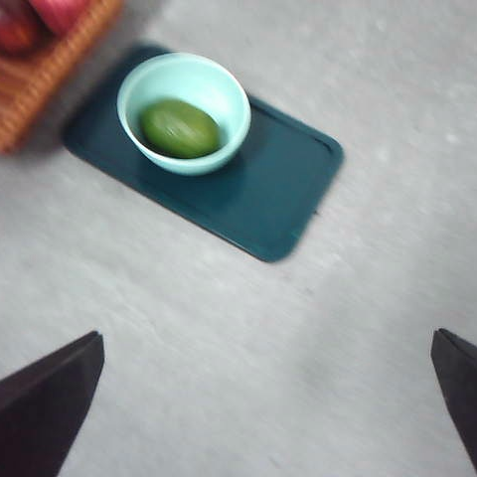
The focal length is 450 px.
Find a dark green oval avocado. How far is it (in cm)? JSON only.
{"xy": [179, 129], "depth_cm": 42.5}
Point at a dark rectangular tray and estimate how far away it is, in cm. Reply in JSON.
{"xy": [269, 199], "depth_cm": 46.7}
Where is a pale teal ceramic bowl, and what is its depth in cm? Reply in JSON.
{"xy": [230, 110], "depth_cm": 45.7}
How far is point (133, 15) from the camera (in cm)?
53.6
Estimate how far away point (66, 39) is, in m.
0.476
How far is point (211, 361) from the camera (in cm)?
40.4
